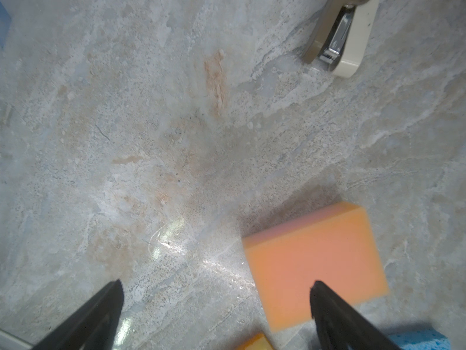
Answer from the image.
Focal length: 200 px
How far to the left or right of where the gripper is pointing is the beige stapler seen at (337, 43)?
Maybe 98 mm to the right.
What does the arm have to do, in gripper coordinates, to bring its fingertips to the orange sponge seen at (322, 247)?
You'd move 86 mm to the right, 27 mm down and 54 mm forward.
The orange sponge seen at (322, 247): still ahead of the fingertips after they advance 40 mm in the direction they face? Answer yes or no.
Yes.
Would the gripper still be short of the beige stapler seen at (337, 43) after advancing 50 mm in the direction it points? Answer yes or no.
Yes.
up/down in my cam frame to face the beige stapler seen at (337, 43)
Up, in the image.
